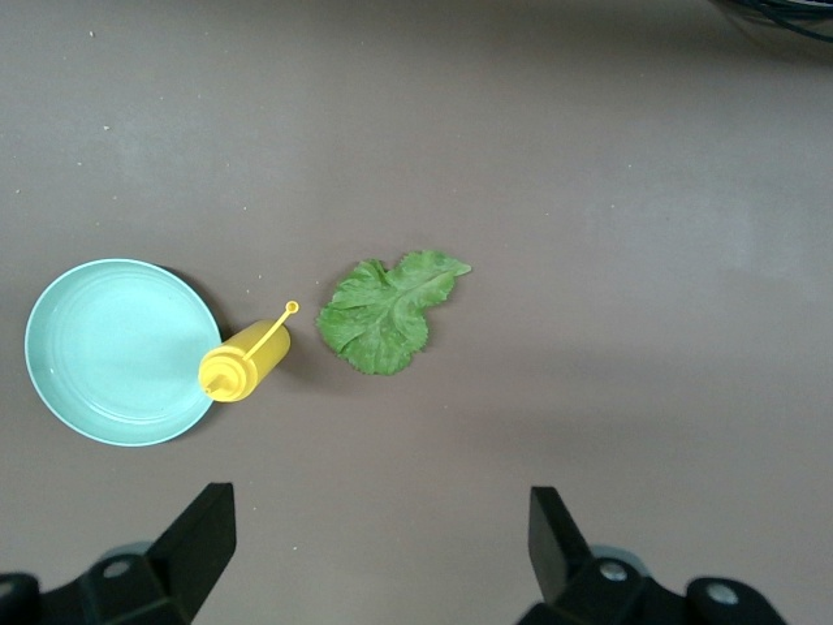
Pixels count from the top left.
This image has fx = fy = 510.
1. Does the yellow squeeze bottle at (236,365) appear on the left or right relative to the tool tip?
left
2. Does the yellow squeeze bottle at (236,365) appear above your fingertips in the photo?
yes
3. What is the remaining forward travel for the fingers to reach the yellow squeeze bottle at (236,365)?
approximately 23.5 cm
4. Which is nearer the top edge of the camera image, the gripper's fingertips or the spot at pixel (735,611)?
the gripper's fingertips
